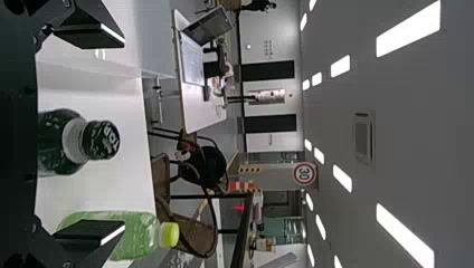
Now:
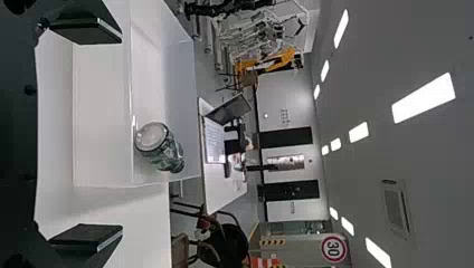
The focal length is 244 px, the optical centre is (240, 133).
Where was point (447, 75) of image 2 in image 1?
[437, 3]
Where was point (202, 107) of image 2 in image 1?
[178, 21]
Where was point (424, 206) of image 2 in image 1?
[388, 136]
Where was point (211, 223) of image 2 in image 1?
[191, 145]
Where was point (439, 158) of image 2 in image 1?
[411, 91]
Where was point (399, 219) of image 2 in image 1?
[365, 148]
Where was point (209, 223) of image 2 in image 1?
[189, 146]
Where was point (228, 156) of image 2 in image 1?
[207, 80]
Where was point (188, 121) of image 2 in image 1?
[159, 17]
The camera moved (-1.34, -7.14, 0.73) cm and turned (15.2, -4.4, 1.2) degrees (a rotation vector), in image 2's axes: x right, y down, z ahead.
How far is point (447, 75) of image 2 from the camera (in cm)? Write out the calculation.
In image 1: (437, 3)
Lens distortion: small
Corrected for the turn = (437, 3) rotated by (-15.2, 4.4, -1.2) degrees = (445, 68)
Shift in y = 68 − 75 = -7 px, too small to triangulate
Estimated depth ≈ 229.3 cm
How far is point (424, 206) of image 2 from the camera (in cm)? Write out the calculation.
In image 1: (388, 136)
Lens distortion: small
Corrected for the turn = (388, 136) rotated by (-15.2, 4.4, -1.2) degrees = (422, 201)
Shift in y = 201 − 206 = -5 px, too small to triangulate
Estimated depth ≈ 288.1 cm
